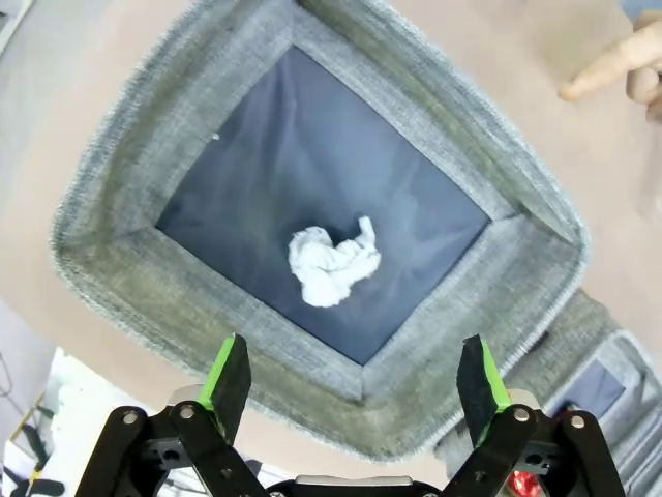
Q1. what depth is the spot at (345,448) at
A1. Somewhere near 23.3 cm.

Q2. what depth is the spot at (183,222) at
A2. Somewhere near 25.7 cm.

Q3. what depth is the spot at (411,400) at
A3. Somewhere near 27.9 cm.

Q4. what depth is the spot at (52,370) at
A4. Somewhere near 41.4 cm.

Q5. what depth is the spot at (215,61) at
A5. Somewhere near 21.2 cm.

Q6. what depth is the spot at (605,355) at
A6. Somewhere near 35.2 cm.

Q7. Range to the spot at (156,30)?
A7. The spot at (156,30) sits about 21.6 cm away.

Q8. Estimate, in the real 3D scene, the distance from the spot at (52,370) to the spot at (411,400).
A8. Estimated: 49.3 cm.

